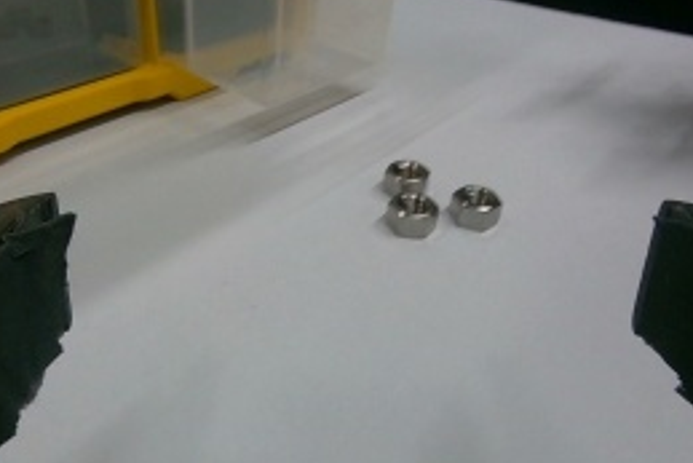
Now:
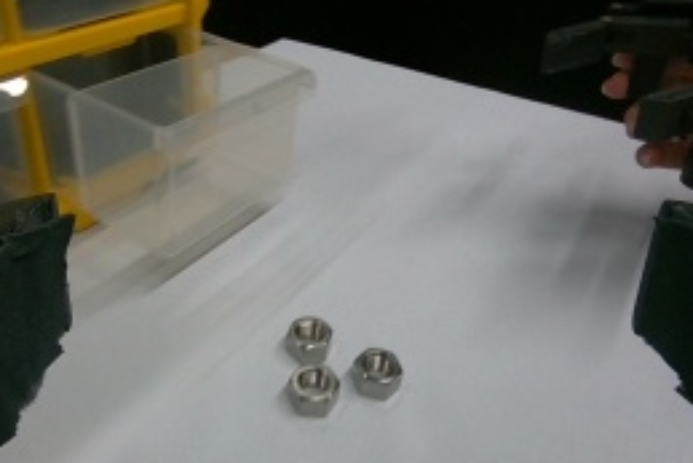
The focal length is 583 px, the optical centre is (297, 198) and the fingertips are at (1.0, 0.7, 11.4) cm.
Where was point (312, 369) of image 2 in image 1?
[411, 194]
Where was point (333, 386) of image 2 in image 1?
[431, 211]
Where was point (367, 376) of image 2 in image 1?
[466, 204]
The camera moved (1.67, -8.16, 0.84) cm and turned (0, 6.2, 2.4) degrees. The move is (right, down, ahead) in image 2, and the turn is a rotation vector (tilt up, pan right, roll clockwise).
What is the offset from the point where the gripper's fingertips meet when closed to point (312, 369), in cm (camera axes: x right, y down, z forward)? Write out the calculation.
Same point in image 1: (411, 194)
Lens distortion: small
Without the rotation = (411, 194) rotated by (0, -6.2, -2.4) degrees = (346, 191)
Disparity in y = 191 - 369 = -178 px
Pixels from centre = 191 - 198 = -7 px
Depth = (focal length * move down - pixels from centre * move ahead) / disparity = (583 * (-8.16) - (-7) * 0.84) / (-178) = (-4757.28 - (-5.88)) / (-178) = -4751.4 / (-178) = 26.7 cm
Right of the camera = (x - centre x) * depth / focal length = (312 - 297) * 26.7 / 583 = 0.7 cm
Down from the camera = (y - centre y) * depth / focal length = (369 - 198) * 26.7 / 583 = 7.8 cm
Offset = (right, down, depth) - fingertips = (0.7, 7.8, 26.7) - (1.0, 0.7, 11.4) = (-0.3, 7.1, 15.3) cm
Between the fingers? no
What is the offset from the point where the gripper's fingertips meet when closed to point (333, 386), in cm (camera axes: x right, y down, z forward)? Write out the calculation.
Same point in image 1: (431, 211)
Lens distortion: small
Without the rotation = (431, 211) rotated by (0, -6.2, -2.4) degrees = (366, 207)
Disparity in y = 207 - 386 = -179 px
Pixels from centre = 207 - 198 = 9 px
Depth = (focal length * move down - pixels from centre * move ahead) / disparity = (583 * (-8.16) - 9 * 0.84) / (-179) = (-4757.28 - 7.56) / (-179) = -4764.84 / (-179) = 26.6 cm
Right of the camera = (x - centre x) * depth / focal length = (333 - 297) * 26.6 / 583 = 1.6 cm
Down from the camera = (y - centre y) * depth / focal length = (386 - 198) * 26.6 / 583 = 8.6 cm
Offset = (right, down, depth) - fingertips = (1.6, 8.6, 26.6) - (1.0, 0.7, 11.4) = (0.6, 7.9, 15.2) cm
Between the fingers? no
